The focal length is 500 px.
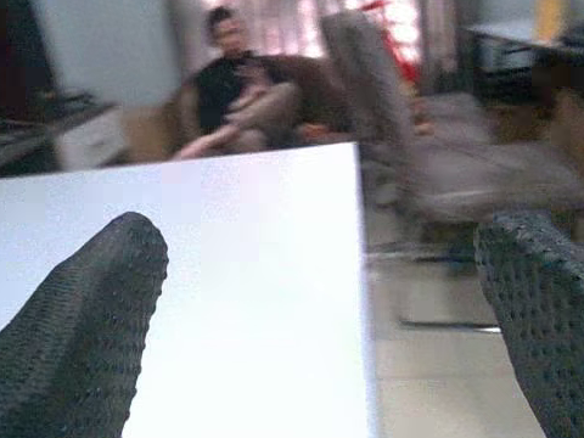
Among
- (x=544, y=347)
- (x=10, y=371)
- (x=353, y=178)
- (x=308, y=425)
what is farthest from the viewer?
(x=353, y=178)

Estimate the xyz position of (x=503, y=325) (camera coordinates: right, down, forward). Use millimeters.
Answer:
(40, 20, 94)

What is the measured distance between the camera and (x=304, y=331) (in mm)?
366

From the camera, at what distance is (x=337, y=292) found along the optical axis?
0.404 metres

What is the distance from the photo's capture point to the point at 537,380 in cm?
8.4

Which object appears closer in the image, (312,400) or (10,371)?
(10,371)

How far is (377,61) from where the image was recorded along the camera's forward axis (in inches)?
45.42

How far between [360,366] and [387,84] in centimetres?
97.2

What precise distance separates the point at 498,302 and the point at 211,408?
25.2 centimetres

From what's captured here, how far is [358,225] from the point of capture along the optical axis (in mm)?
510

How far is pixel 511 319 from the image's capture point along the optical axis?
0.091 metres

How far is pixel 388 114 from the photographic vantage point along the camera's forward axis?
121.7 cm

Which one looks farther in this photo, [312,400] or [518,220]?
[312,400]

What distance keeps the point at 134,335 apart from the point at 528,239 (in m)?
0.067

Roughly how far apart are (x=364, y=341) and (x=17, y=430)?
31.0 cm

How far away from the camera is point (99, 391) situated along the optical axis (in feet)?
0.229

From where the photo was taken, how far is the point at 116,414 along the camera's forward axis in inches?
3.01

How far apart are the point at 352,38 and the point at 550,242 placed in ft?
3.825

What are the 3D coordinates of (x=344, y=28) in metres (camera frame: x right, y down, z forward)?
(0.128, -0.460, 1.185)

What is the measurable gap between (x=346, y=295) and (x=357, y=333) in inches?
1.99

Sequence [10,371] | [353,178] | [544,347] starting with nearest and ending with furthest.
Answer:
[10,371]
[544,347]
[353,178]

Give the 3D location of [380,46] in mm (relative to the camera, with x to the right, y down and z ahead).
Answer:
(206, -404, 1151)
